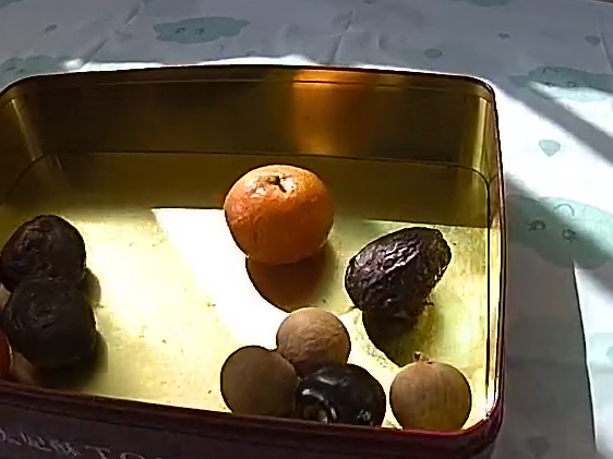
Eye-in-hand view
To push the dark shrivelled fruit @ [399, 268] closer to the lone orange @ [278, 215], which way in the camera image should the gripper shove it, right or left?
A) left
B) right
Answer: A)
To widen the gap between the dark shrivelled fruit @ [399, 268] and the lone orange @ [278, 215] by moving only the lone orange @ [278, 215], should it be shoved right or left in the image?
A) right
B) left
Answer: B)
